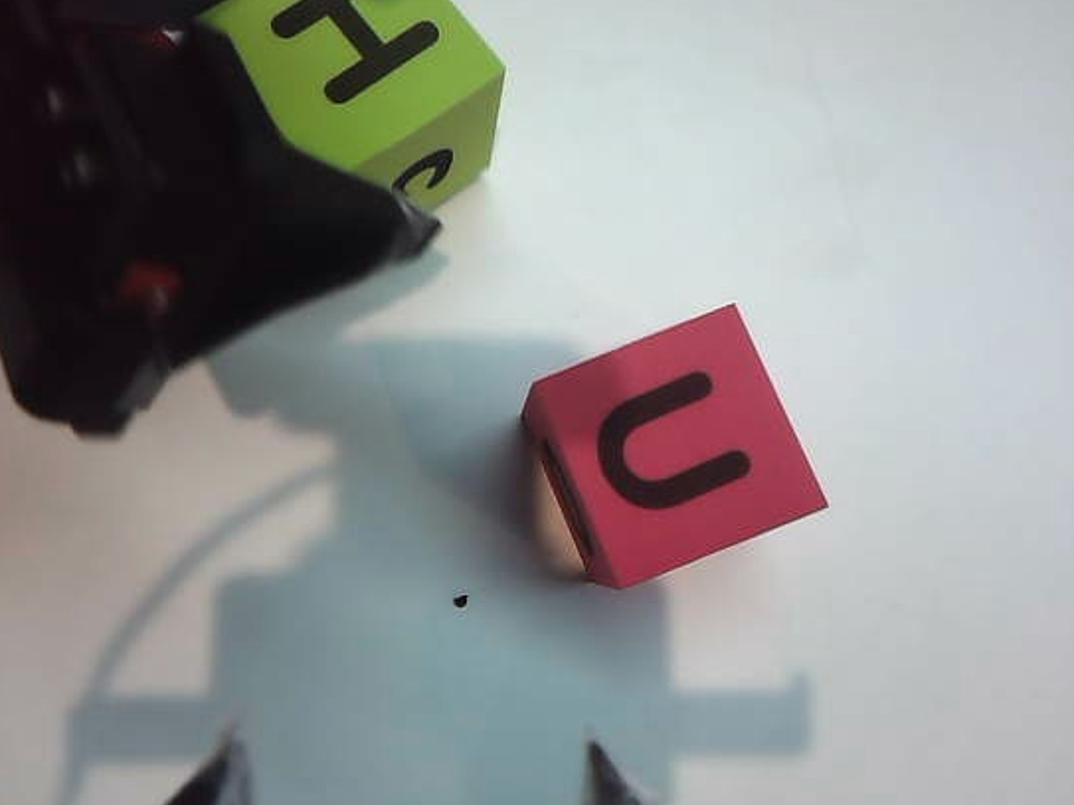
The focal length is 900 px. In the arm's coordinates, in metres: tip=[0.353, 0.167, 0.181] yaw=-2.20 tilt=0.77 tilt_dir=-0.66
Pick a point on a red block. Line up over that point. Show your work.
Red block: at (671, 451)
Where the gripper would land: (450, 668)
Offset right in the picture ≈ 0.049 m
Offset up in the picture ≈ 0.050 m
Picture right, in the arm's axes = (cos(yaw), sin(yaw)) = (cos(-2.20), sin(-2.20)) = (-0.589, -0.808)
Picture up, in the arm's axes = (-sin(yaw), cos(yaw)) = (0.808, -0.589)
Move = offset right × picture right + offset up × picture up = 0.049 × (-0.589, -0.808) + 0.050 × (0.808, -0.589) = (0.012, -0.069) m
Goal = tip + move = (0.353, 0.167) + (0.012, -0.069) = (0.365, 0.098) m
Length of the move = √(0.012² + (-0.069)²) = 0.070 m
Lined up before the move (within 0.02 m)? 0.070 ≥ 0.02, so no
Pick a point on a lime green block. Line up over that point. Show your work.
Lime green block: at (376, 78)
Where the gripper would land: (450, 668)
Offset right in the picture ≈ -0.019 m
Offset up in the picture ≈ 0.133 m
Picture right, in the arm's axes = (cos(yaw), sin(yaw)) = (cos(-2.20), sin(-2.20)) = (-0.589, -0.808)
Picture up, in the arm's axes = (-sin(yaw), cos(yaw)) = (0.808, -0.589)
Move = offset right × picture right + offset up × picture up = -0.019 × (-0.589, -0.808) + 0.133 × (0.808, -0.589) = (0.119, -0.063) m
Goal = tip + move = (0.353, 0.167) + (0.119, -0.063) = (0.472, 0.104) m
Length of the move = √(0.119² + (-0.063)²) = 0.135 m
Lined up before the move (within 0.02 m)? 0.135 ≥ 0.02, so no
